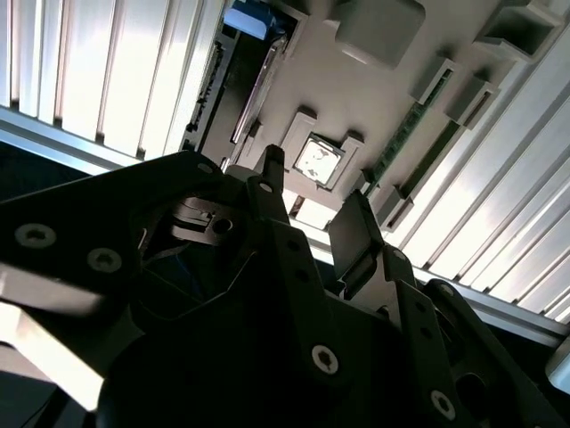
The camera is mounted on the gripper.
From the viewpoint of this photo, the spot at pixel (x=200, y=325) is 0.070 m away.
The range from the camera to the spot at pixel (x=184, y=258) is 1.280 m.
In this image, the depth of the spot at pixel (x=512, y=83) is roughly 0.288 m.
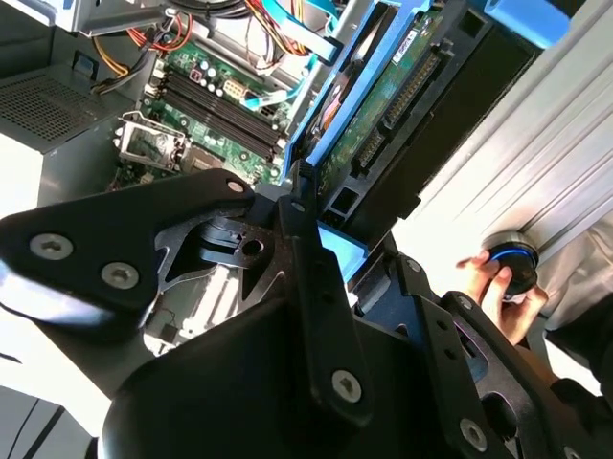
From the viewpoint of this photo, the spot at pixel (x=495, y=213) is 0.453 m away.
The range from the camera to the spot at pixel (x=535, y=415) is 0.087 m.
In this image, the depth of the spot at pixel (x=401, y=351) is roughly 0.090 m.
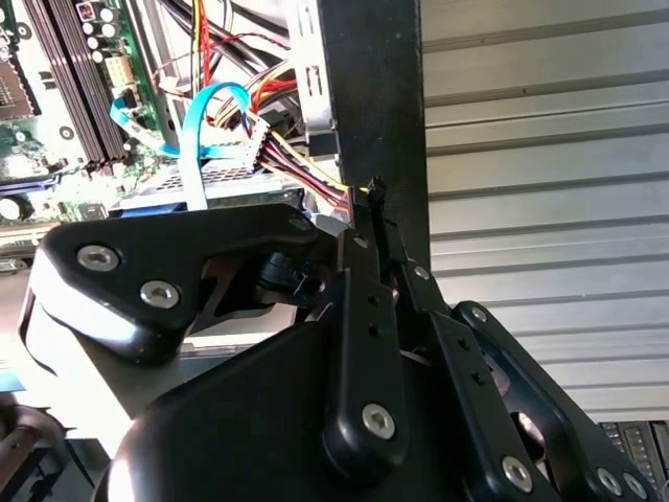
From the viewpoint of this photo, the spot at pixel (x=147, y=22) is 0.305 m away.
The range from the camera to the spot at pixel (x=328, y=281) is 0.109 m.
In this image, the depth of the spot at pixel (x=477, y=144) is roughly 0.342 m.
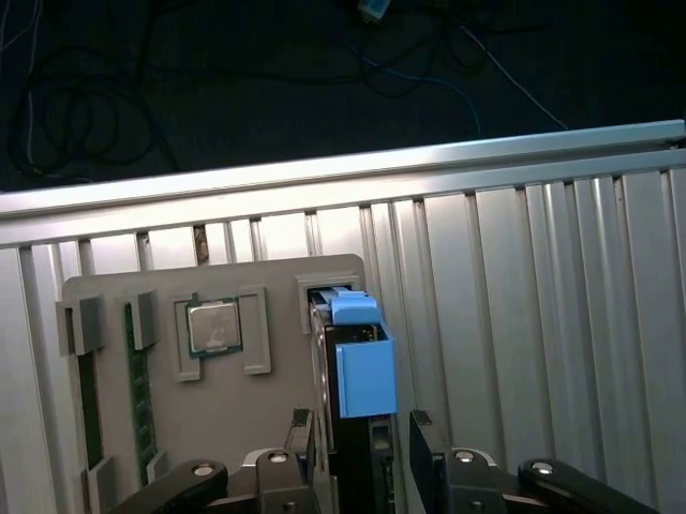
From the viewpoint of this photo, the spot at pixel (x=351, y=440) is 0.153 m away.
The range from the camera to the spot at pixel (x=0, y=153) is 1.105 m.
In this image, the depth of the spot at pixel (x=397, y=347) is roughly 0.315 m.
